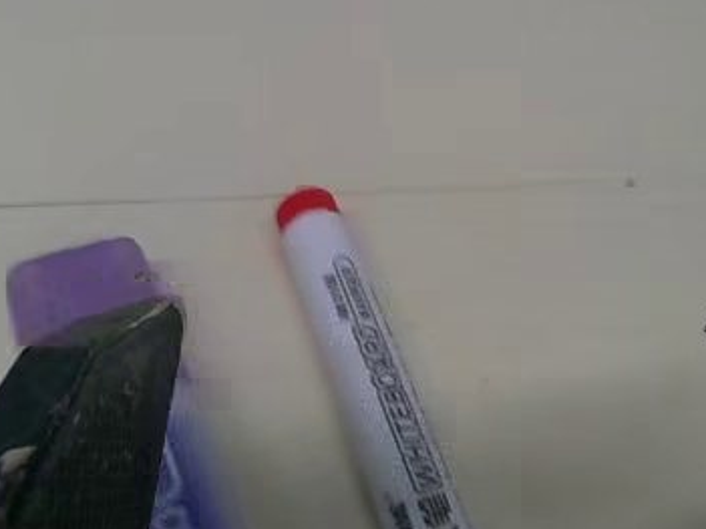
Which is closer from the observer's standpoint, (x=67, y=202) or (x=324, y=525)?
(x=324, y=525)

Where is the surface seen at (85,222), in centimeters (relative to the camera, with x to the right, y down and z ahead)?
(-5.9, -0.9, 17.9)

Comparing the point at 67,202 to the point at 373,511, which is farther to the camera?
the point at 67,202

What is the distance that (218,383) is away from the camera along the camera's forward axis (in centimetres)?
15.8

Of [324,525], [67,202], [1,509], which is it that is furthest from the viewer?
[67,202]

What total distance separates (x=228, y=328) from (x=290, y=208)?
3.1 centimetres

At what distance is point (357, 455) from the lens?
149 millimetres

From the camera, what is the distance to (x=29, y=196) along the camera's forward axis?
182mm

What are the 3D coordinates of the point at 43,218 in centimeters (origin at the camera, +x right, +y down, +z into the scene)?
(-6.8, -1.0, 17.8)

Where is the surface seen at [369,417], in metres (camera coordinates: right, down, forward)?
(0.003, 0.028, 0.146)

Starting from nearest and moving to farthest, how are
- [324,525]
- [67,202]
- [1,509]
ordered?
[1,509] → [324,525] → [67,202]

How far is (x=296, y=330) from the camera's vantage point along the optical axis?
16.6 centimetres

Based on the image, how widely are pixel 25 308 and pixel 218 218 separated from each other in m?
0.048

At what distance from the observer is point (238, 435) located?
0.496 ft

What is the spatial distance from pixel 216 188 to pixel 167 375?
0.092 meters

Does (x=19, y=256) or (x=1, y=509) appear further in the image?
(x=19, y=256)

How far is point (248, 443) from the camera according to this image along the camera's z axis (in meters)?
0.151

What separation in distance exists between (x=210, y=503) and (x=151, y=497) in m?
0.037

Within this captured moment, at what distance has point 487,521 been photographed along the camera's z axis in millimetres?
143

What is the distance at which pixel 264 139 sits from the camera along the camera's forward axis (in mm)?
198

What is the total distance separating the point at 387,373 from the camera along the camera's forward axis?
0.151 metres
